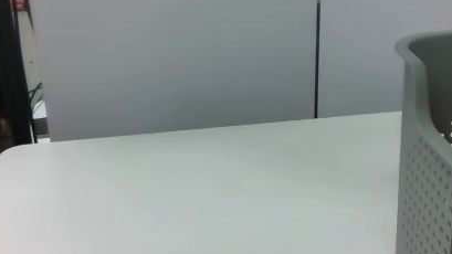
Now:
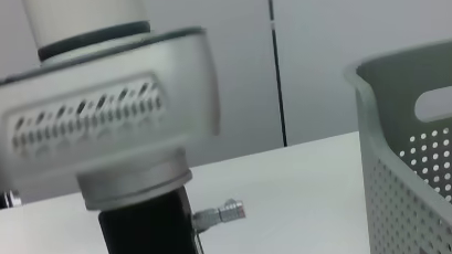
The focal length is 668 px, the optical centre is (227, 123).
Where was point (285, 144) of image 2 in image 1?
[316, 115]
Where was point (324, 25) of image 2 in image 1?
[371, 1]
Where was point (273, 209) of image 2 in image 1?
[300, 176]
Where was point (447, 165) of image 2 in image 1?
out of view
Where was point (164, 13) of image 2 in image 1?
out of view
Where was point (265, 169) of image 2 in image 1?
[295, 137]
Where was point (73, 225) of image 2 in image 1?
[101, 168]
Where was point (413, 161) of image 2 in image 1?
out of view
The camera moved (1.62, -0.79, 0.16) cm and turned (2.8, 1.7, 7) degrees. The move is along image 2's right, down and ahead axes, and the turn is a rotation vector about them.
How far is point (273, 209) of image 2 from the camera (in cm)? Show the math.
Match in image 1: (300, 176)
Lens distortion: small
With the camera's turn undone = (300, 176) rotated by (-2.8, -1.7, -7) degrees = (288, 201)
Shift in x = 288 − 273 = 15 px
Pixels from centre = 288 − 227 = 61 px
Depth = (focal length × move right − pixels from centre × move ahead) / shift = (668 × 1.62 − 61 × 0.16) / 15 = (1082.16 − 9.76) / 15 = 1072.4 / 15 = 71.5 cm
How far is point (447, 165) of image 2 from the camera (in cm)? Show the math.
Match in image 1: out of view, so can't triangulate
Estimated depth ≈ 56.2 cm
